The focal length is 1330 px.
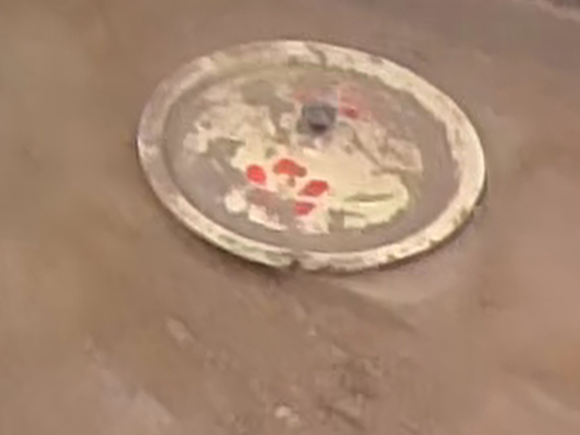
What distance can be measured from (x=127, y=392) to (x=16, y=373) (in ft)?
0.25

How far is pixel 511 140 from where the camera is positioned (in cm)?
110.9

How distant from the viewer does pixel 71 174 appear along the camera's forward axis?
1029 mm

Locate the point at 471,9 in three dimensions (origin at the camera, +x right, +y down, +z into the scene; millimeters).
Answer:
(154, -178, 1146)

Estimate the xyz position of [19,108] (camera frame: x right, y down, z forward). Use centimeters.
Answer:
(-22.4, -9.0, 109.3)

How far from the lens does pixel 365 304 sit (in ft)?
3.13

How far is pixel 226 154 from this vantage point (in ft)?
3.37

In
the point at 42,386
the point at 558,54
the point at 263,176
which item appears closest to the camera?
the point at 42,386

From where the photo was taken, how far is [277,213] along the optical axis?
98.6 cm

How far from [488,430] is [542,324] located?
0.341 feet

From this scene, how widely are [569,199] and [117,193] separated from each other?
0.37m

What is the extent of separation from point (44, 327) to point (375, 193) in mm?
270

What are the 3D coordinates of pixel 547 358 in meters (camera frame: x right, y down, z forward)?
(0.179, 0.098, 0.939)

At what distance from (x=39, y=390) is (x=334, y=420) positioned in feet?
0.66

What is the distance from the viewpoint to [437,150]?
1.07 meters

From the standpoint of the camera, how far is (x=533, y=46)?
1136 millimetres

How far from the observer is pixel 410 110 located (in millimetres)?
1108

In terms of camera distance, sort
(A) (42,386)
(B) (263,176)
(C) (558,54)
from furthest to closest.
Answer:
1. (C) (558,54)
2. (B) (263,176)
3. (A) (42,386)

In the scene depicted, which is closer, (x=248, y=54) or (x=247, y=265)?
(x=247, y=265)

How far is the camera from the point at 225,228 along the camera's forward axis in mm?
979

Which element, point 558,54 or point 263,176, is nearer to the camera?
point 263,176

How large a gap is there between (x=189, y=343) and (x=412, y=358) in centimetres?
15.7
